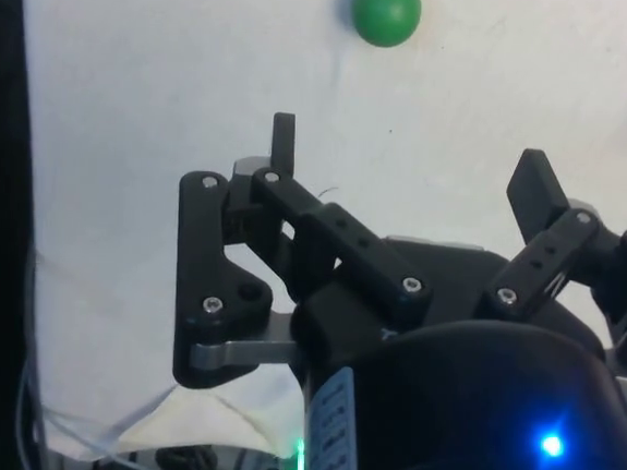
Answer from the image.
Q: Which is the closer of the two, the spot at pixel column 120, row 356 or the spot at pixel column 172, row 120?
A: the spot at pixel column 172, row 120
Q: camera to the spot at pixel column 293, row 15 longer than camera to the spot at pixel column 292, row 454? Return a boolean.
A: false
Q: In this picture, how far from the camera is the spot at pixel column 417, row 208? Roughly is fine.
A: roughly 548 mm
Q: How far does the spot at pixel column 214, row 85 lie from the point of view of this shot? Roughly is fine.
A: roughly 480 mm
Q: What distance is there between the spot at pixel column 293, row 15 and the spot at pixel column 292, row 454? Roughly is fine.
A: roughly 525 mm
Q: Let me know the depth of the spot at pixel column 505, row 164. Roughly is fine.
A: roughly 519 mm
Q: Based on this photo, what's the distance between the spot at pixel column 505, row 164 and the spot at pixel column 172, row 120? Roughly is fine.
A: roughly 258 mm
